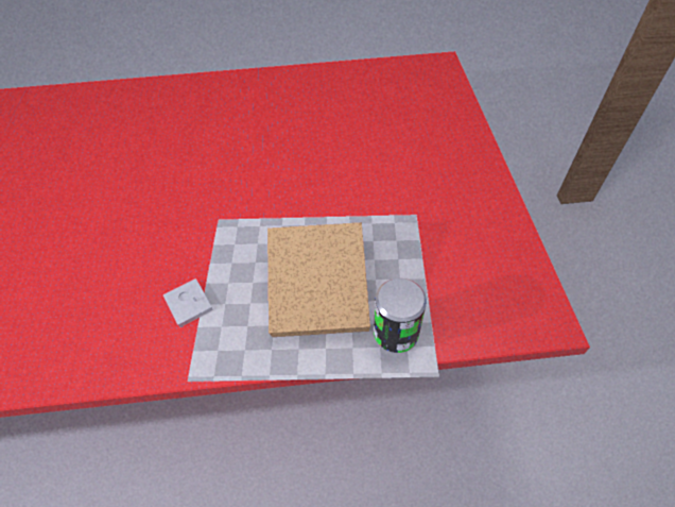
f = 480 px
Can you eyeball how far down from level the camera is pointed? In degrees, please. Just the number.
53
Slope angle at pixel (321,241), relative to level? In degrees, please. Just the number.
18
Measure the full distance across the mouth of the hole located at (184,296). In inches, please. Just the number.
0.8
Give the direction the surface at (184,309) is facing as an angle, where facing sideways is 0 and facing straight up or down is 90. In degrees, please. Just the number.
90
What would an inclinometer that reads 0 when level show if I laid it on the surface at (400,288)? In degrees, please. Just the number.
0
